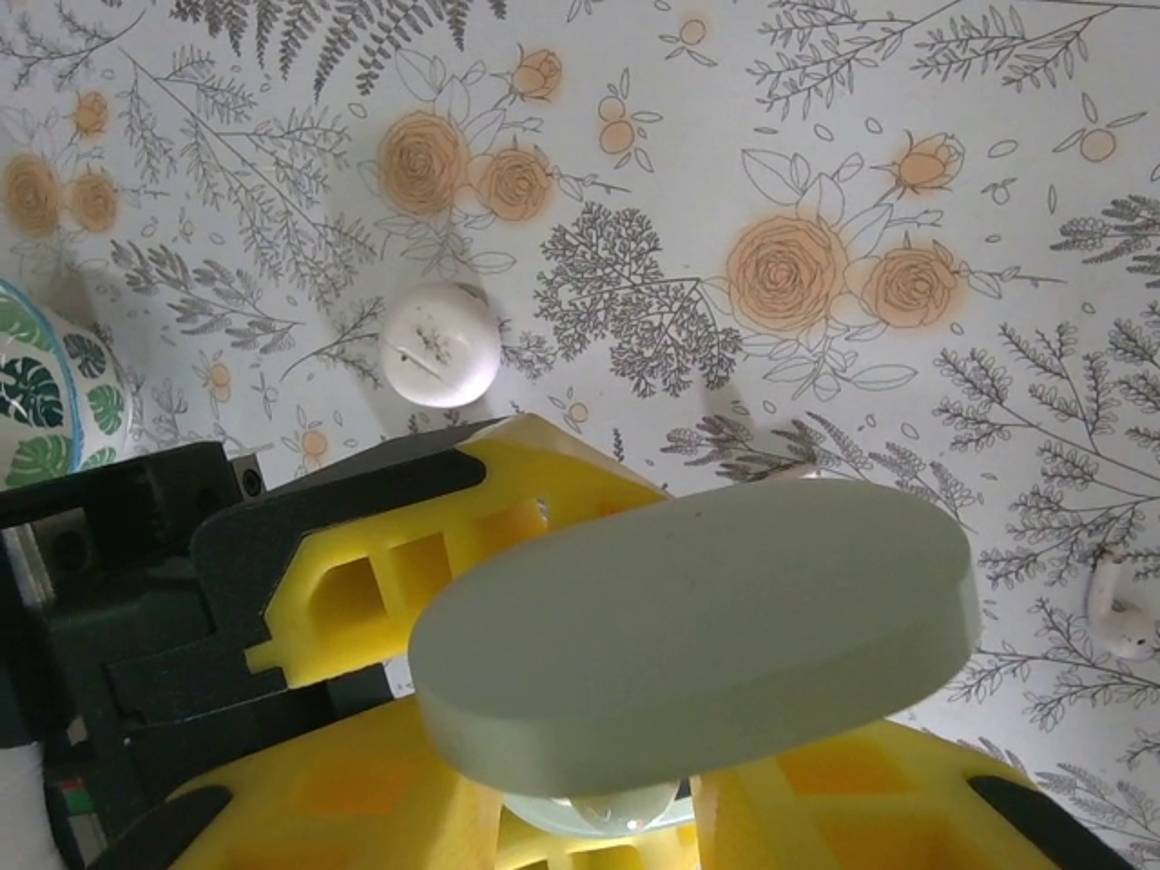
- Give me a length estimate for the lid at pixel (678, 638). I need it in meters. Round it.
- The overall length of the lid at pixel (678, 638) works out to 0.05 meters.
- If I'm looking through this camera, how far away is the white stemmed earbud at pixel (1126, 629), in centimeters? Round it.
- From the viewpoint of this photo, the white stemmed earbud at pixel (1126, 629) is 22 centimeters away.
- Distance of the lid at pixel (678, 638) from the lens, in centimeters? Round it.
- Looking through the camera, the lid at pixel (678, 638) is about 6 centimeters away.
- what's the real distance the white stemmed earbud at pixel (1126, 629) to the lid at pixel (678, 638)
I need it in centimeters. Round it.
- A string stretched from the white stemmed earbud at pixel (1126, 629) to the lid at pixel (678, 638) would measure 24 centimeters.
